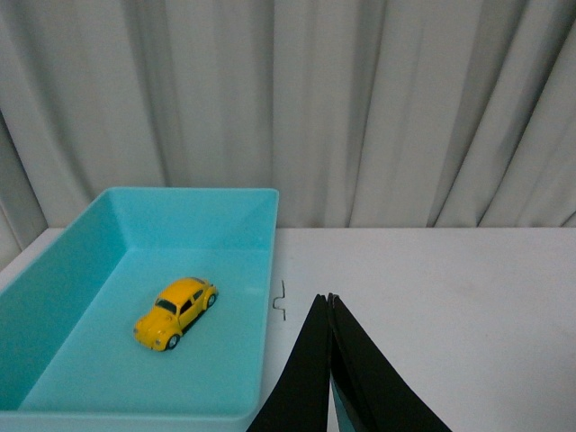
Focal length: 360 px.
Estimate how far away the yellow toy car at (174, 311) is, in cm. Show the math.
Real size: about 9.6 cm
Opposite edges: (145, 345), (204, 279)
Size in the image = sqrt((204 - 145)^2 + (345 - 279)^2) = 89 px
Depth = focal length * real size / size in the image = 360 * 9.6 / 89 = 38.8 cm
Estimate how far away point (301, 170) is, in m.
0.540
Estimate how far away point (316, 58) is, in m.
0.449
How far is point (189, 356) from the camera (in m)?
0.381
